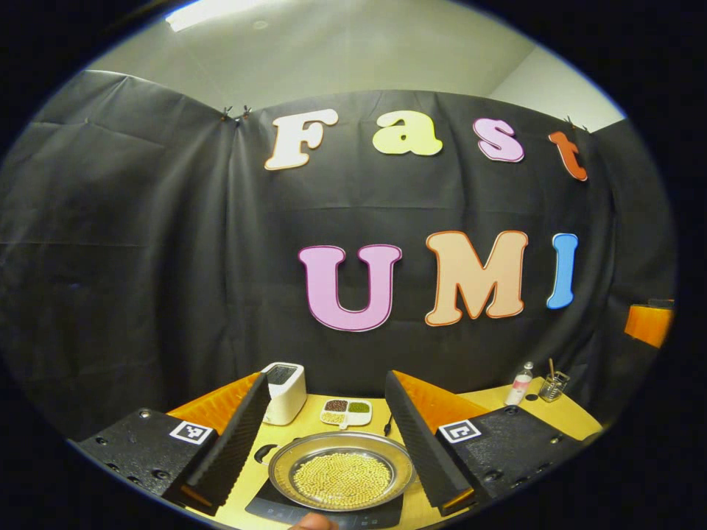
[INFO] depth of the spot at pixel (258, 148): 0.75 m.
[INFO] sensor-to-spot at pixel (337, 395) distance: 0.69 m.
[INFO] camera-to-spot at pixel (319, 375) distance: 0.70 m.
